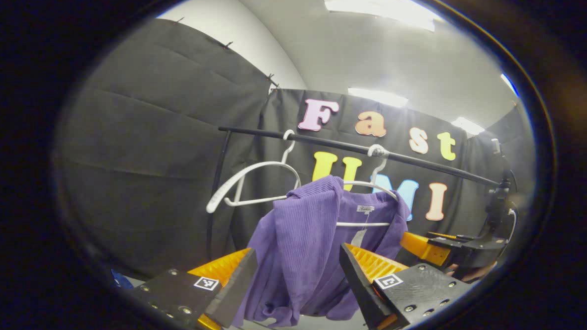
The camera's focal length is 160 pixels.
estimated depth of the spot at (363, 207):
14 inches
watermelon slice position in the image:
not in view
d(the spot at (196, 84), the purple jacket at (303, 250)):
45 inches
